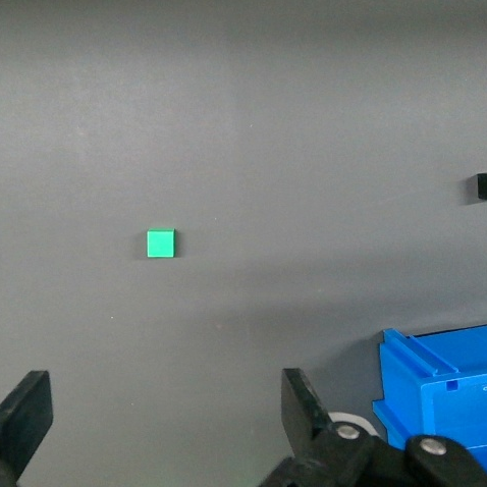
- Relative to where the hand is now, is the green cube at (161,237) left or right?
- For the green cube at (161,237), it's left.
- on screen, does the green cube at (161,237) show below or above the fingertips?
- The green cube at (161,237) appears above the fingertips in the camera image.
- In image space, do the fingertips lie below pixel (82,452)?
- No.
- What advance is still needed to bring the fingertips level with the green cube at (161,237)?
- Around 37.4 centimetres forward.
